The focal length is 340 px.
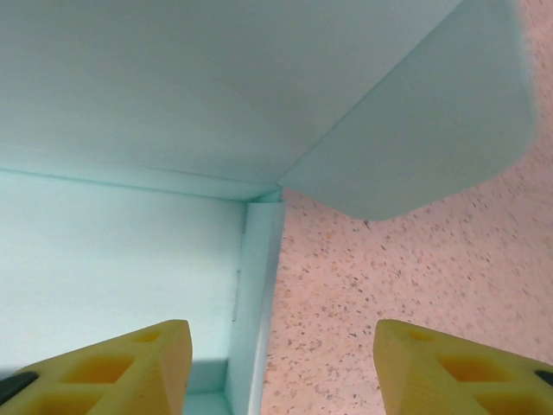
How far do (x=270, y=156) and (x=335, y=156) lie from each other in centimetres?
2.4

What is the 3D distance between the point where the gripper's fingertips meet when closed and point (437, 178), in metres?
0.062

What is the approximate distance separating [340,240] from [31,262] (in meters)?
0.153

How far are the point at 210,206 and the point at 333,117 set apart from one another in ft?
0.305

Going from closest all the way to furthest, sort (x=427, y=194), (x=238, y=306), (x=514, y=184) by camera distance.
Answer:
(x=427, y=194), (x=238, y=306), (x=514, y=184)

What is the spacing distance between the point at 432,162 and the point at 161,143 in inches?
3.38

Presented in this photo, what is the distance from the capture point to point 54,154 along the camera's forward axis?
125 mm

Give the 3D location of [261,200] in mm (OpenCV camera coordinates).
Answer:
(-8, -5, 163)

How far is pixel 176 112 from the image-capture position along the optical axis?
0.097m

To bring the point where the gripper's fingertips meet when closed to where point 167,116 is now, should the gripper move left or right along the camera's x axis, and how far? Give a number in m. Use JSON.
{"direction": "left", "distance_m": 0.034}

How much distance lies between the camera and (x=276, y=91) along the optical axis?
8.6 centimetres

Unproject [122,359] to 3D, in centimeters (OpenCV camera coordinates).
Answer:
(-3.3, 3.1, 7.1)

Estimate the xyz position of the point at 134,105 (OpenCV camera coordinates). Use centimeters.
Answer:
(-4.0, -2.9, 9.3)

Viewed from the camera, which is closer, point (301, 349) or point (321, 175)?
point (321, 175)

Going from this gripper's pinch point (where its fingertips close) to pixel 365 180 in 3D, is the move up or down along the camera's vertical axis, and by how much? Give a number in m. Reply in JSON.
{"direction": "up", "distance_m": 0.045}

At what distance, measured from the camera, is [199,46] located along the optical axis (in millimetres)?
72

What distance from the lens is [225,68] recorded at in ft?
0.259

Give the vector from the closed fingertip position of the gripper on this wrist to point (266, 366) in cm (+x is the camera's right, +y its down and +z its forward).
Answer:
(-0.7, 5.0, 9.0)

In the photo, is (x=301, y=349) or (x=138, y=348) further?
(x=301, y=349)

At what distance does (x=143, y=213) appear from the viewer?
0.159 m

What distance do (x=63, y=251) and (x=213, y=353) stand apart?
86 millimetres

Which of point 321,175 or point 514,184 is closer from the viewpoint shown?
point 321,175

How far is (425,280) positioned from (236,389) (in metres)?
0.141

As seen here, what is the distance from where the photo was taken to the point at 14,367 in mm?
140

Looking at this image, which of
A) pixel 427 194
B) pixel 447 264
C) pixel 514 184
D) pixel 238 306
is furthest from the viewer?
pixel 514 184

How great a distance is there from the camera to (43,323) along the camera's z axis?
14.4cm

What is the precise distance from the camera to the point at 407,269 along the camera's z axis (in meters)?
0.219
